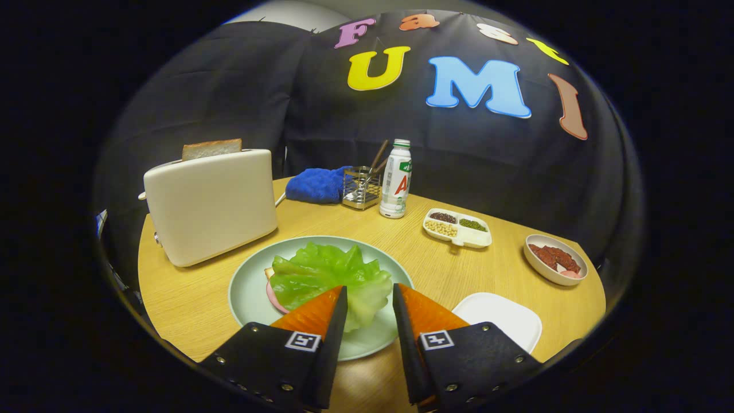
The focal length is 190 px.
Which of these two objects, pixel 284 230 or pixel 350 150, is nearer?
pixel 284 230

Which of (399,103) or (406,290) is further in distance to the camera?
(399,103)

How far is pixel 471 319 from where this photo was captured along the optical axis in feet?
0.53

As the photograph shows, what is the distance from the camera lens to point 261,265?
0.684 feet

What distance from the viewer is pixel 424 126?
54.8cm

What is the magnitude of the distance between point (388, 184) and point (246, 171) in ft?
0.97

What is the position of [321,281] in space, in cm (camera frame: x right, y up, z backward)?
(-4.5, -6.9, -15.2)

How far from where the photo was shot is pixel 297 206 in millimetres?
471

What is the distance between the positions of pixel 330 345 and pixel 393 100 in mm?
749

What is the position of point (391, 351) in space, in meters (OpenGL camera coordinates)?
(0.018, -0.153, -0.133)

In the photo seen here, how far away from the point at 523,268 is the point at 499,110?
50.8cm

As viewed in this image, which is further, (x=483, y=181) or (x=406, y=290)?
(x=483, y=181)

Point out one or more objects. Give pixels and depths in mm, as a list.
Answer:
- toaster (212, 206): 189 mm

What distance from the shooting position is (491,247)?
338 mm

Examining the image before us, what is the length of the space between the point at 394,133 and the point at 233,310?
0.69 m

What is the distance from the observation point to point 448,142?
525 millimetres

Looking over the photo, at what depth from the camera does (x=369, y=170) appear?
0.50 metres

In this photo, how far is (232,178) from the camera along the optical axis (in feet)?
0.67
